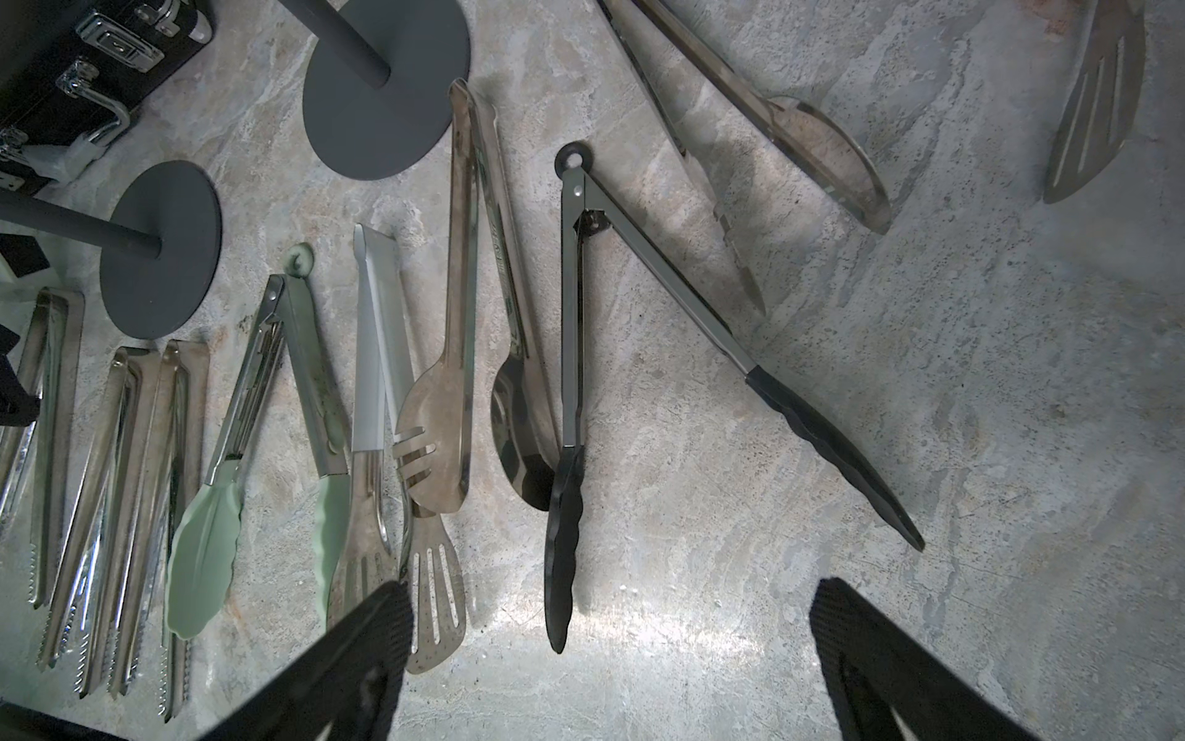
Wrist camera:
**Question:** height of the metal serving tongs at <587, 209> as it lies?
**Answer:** 29 mm.

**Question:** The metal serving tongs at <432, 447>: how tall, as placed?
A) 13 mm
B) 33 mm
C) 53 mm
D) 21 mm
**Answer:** B) 33 mm

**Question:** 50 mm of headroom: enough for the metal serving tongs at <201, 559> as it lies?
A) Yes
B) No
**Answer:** A) Yes

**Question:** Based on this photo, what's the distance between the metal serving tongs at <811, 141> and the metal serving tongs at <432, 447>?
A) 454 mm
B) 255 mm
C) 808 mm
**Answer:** B) 255 mm

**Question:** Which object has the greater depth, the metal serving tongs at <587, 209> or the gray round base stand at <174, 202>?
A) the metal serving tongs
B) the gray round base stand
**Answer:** B) the gray round base stand

